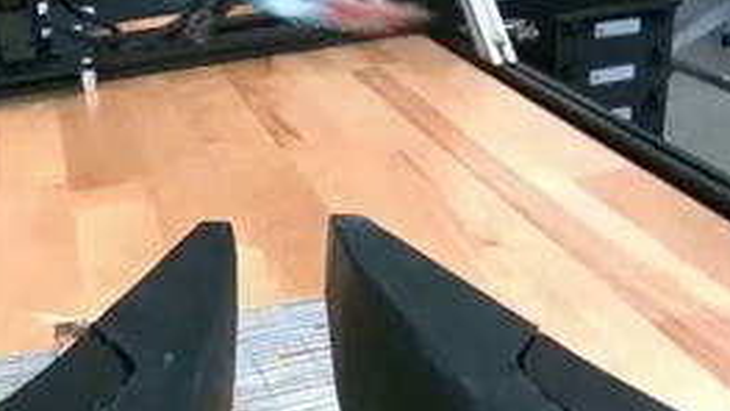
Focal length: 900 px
[request] Looking at this photo, what's the depth of the point at 573,251? In centimeters, please.
[reply] 48.0 cm
[request] Looking at this photo, what's the depth of the point at 195,279? In centimeters, please.
[reply] 8.4 cm
[request] Looking at this photo, what's the depth of the point at 59,43? In centimeters, please.
[reply] 73.2 cm
[request] Looking at this photo, what's the depth of the point at 673,323? In centimeters, please.
[reply] 42.9 cm
[request] Looking at this photo, what's the depth of the point at 228,184? In centimeters, please.
[reply] 55.2 cm
